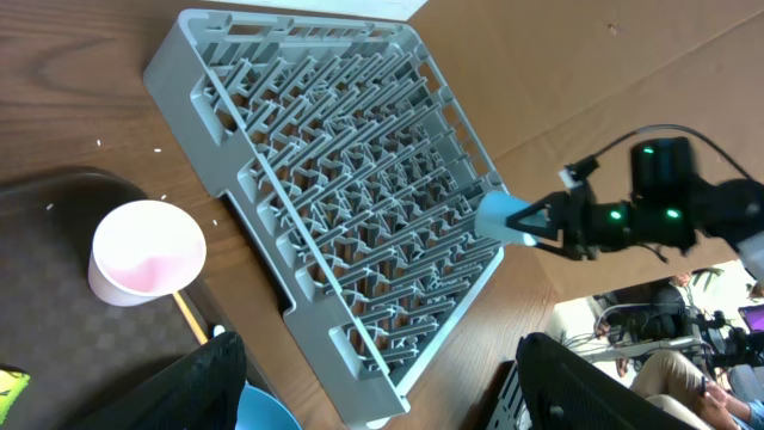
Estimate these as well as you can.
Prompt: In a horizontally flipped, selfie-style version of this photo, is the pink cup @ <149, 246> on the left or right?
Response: Right.

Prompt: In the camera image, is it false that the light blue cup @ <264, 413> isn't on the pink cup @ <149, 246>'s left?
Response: No.

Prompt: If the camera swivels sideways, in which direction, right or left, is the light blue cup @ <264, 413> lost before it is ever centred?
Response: Right.

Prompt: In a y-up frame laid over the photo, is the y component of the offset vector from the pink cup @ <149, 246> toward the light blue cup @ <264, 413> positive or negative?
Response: Negative.

